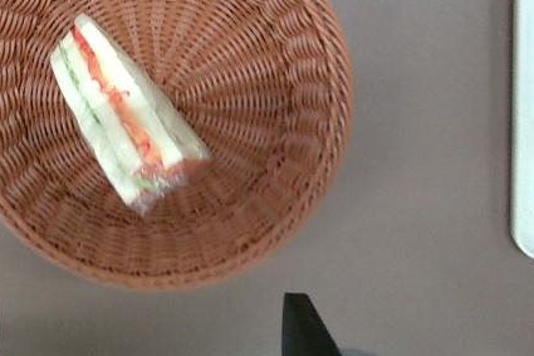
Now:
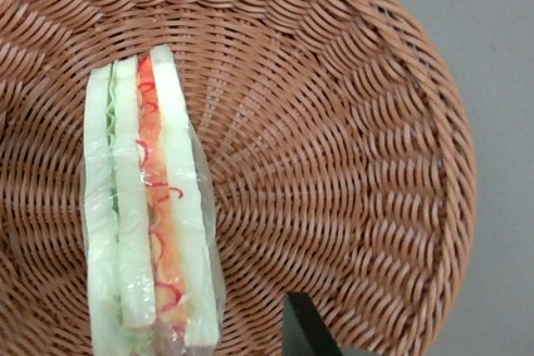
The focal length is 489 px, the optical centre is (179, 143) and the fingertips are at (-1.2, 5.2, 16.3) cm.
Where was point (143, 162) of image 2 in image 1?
[100, 88]
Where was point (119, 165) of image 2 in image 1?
[89, 97]
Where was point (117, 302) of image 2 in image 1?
[119, 167]
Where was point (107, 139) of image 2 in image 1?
[76, 88]
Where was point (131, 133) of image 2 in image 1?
[86, 77]
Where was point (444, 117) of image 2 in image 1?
[311, 3]
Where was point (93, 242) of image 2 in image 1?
[94, 144]
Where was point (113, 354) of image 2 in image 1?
[129, 192]
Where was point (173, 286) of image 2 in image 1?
[144, 142]
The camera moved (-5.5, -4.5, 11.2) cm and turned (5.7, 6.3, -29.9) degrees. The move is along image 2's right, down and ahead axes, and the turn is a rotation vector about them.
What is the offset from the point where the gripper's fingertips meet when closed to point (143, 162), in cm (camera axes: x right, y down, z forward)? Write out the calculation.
In image 1: (100, 88)
Lens distortion: small
Without the rotation = (100, 88) rotated by (-5.7, -6.3, 29.9) degrees = (73, 88)
Disparity in y = 88 - 162 = -74 px
Pixels from centre = 88 - 143 = -55 px
Depth = (focal length · move down - pixels from centre · move ahead) / disparity = (489 · (-4.5) - (-55) · 11.2) / (-74) = (-2200.5 - (-616)) / (-74) = -1584.5 / (-74) = 21.4 cm
Right of the camera = (x - centre x) · depth / focal length = (143 - 179) · 21.4 / 489 = -1.6 cm
Down from the camera = (y - centre y) · depth / focal length = (162 - 143) · 21.4 / 489 = 0.8 cm
Offset = (right, down, depth) - fingertips = (-1.6, 0.8, 21.4) - (-1.2, 5.2, 16.3) = (-0.4, -4.4, 5.1) cm
Between the fingers? no
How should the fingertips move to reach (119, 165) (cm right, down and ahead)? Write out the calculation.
In image 1: (89, 97)
Lens distortion: small
Without the rotation = (89, 97) rotated by (-5.7, -6.3, 29.9) degrees = (59, 90)
Disparity in y = 90 - 165 = -75 px
Pixels from centre = 90 - 143 = -53 px
Depth = (focal length · move down - pixels from centre · move ahead) / disparity = (489 · (-4.5) - (-53) · 11.2) / (-75) = (-2200.5 - (-593.6)) / (-75) = -1606.9 / (-75) = 21.4 cm
Right of the camera = (x - centre x) · depth / focal length = (119 - 179) · 21.4 / 489 = -2.6 cm
Down from the camera = (y - centre y) · depth / focal length = (165 - 143) · 21.4 / 489 = 1.0 cm
Offset = (right, down, depth) - fingertips = (-2.6, 1.0, 21.4) - (-1.2, 5.2, 16.3) = (-1.4, -4.2, 5.1) cm
Between the fingers? no
